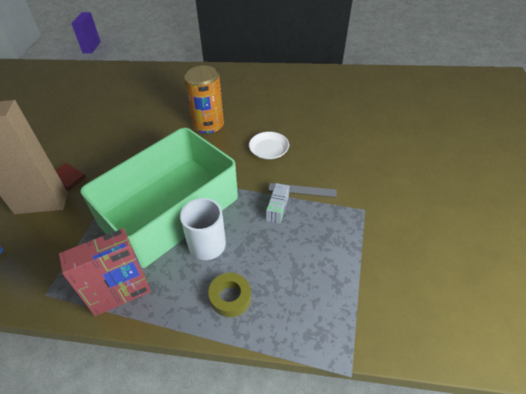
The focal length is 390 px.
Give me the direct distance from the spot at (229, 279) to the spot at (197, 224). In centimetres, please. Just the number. 11.1
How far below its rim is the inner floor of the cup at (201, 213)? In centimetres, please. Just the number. 7.0
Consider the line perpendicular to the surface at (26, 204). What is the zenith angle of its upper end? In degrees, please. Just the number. 90
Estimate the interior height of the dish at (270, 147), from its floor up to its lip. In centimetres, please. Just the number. 1.1
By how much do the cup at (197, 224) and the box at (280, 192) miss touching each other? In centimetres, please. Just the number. 7.5
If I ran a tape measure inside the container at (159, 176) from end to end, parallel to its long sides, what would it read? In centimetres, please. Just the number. 20.8
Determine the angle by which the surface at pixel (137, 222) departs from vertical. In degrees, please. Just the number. 90
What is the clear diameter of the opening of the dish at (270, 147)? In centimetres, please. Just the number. 7.4
